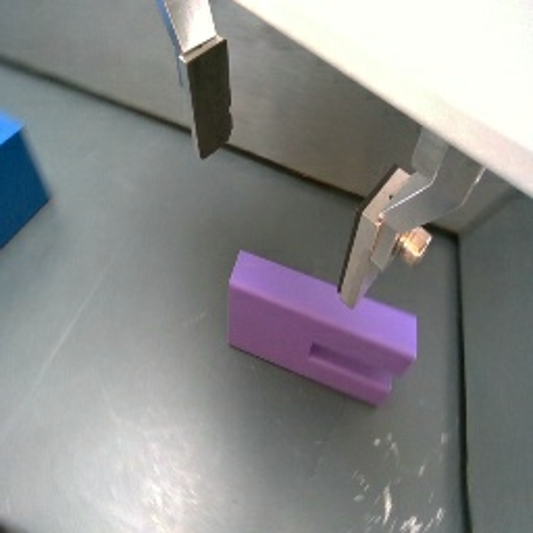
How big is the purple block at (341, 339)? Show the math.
Real size ≈ 9.8 cm
Opposite edges: (229, 297), (408, 365)
Size in pixels = √((408 - 229)² + (365 - 297)²) = 191 px
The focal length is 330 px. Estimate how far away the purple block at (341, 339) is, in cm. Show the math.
Distance from the camera = focal length · real size / size in pixels = 330 · 9.8 / 191 = 16.9 cm
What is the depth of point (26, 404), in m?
0.184
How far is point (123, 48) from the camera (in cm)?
31.0
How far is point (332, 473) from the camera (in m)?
0.182
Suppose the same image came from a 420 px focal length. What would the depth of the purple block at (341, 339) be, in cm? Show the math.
Distance from the camera = focal length · real size / size in pixels = 420 · 9.8 / 191 = 21.5 cm
